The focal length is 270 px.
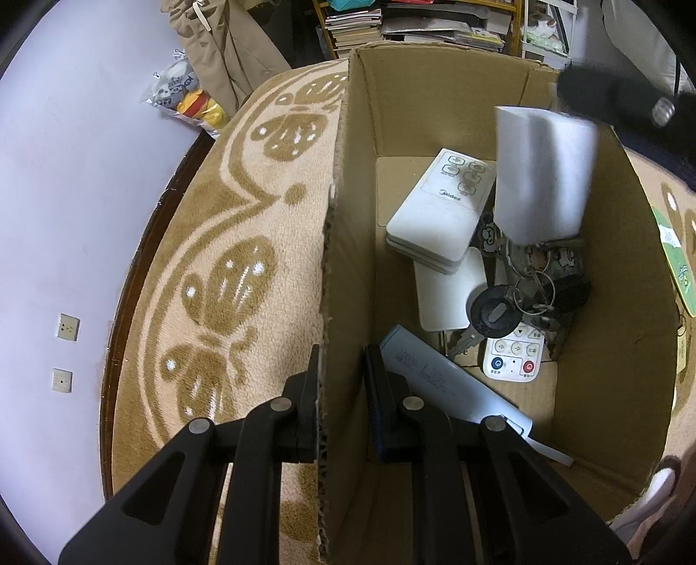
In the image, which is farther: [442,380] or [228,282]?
[228,282]

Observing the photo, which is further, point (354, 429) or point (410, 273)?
point (410, 273)

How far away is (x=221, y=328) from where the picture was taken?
0.21m

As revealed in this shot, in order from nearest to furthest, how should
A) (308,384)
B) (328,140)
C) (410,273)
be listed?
(308,384)
(410,273)
(328,140)

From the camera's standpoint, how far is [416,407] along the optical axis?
2.95 inches

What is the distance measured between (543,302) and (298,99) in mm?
363

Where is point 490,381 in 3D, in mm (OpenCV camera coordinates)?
(93, 62, 145)

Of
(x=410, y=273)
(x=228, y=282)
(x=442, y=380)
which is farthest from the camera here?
(x=228, y=282)

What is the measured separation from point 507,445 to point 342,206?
0.296 feet

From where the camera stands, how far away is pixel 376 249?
18.4 centimetres

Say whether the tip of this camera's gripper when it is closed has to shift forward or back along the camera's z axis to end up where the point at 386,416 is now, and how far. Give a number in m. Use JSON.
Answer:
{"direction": "back", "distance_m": 0.056}

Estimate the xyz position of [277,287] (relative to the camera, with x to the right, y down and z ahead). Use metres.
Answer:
(-0.052, 0.003, 0.205)

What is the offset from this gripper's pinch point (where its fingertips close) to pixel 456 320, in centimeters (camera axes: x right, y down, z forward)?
(6.3, -1.5, 1.1)

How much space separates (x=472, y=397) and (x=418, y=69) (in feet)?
0.64

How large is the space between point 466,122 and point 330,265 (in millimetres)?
168

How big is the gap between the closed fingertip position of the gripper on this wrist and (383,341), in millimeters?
25

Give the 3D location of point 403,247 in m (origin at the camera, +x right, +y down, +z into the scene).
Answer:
(0.034, -0.021, 0.152)

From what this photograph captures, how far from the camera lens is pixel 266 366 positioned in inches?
7.33

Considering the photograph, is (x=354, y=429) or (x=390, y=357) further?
(x=390, y=357)

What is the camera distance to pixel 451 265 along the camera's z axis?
0.14 m

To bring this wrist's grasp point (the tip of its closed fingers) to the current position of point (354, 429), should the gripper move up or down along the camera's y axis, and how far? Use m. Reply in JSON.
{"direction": "down", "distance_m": 0.027}

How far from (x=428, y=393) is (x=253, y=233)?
0.20 metres

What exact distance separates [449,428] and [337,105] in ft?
1.08

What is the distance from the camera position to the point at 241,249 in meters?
0.23

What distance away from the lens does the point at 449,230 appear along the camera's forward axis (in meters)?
0.14

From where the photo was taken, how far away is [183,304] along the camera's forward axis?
0.759 feet

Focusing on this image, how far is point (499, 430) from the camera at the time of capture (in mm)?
61
